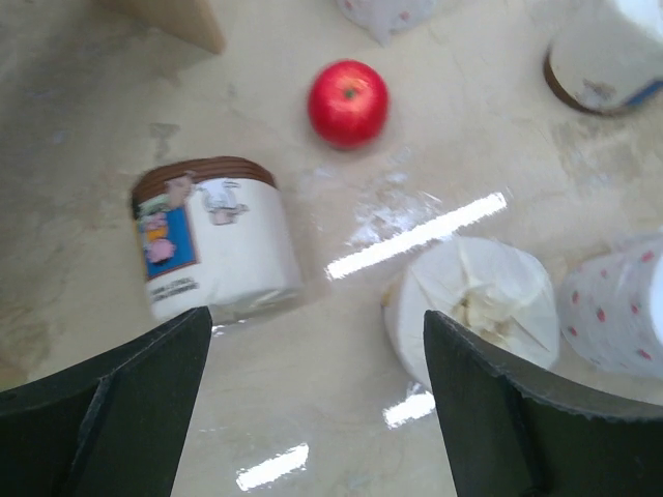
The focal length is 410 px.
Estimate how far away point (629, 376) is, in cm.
36.4
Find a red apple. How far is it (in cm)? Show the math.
Location: (348, 97)
Edge pixels: (318, 74), (378, 134)
Apparent span = sqrt((378 - 318)^2 + (134 - 74)^2) = 85 px
Actual span ≈ 7.3 cm
Distance from the camera = focal length * actual span / apparent span = 410 * 7.3 / 85 = 35.2 cm
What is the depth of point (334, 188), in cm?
40.0
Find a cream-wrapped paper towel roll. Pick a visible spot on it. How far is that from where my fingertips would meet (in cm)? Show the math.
Where the fingertips would meet: pixel (315, 318), depth ≈ 14.8 cm
Cream-wrapped paper towel roll: pixel (611, 297), depth ≈ 29.9 cm
Ahead = object depth - fingertip depth = 29.9 - 14.8 = 15.1 cm
Right of the fingertips ≈ 21.3 cm
Down from the fingertips ≈ 1.0 cm
Distance = sqrt(ahead^2 + right^2 + down^2) = sqrt(15.1^2 + 21.3^2 + 1.0^2) = 26.1 cm
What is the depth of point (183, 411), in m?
0.121
